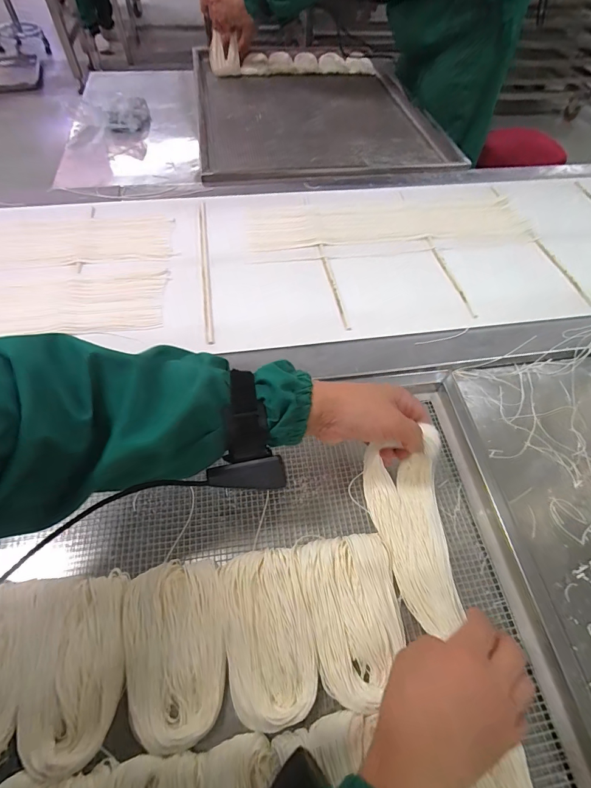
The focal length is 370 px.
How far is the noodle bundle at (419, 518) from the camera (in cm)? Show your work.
Endpoints: (421, 424), (451, 635)
Real size ~ 22.1 cm
Size in pixels = sqrt((451 - 421)**2 + (635 - 424)**2) = 213 px
Depth = focal length * real size / size in pixels = 370 * 22.1 / 213 = 38.4 cm
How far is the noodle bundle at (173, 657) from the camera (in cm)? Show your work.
Endpoints: (168, 562), (178, 753)
Real size ~ 17.9 cm
Size in pixels = sqrt((178 - 168)**2 + (753 - 562)**2) = 191 px
Depth = focal length * real size / size in pixels = 370 * 17.9 / 191 = 34.7 cm
